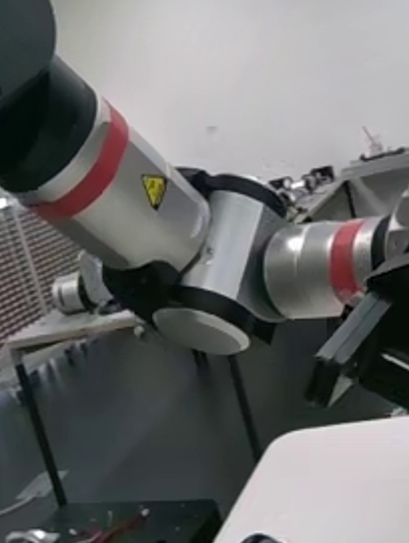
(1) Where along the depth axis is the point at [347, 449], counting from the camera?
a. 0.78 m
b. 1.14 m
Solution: b
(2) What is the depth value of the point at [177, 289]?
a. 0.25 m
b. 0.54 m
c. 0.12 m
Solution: b
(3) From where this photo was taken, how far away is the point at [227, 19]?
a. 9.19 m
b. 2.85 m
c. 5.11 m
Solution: c
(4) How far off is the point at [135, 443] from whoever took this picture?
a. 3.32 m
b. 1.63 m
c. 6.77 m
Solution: a
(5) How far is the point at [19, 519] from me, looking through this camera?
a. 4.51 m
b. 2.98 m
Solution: b
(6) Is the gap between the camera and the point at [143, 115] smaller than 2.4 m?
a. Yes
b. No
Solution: b
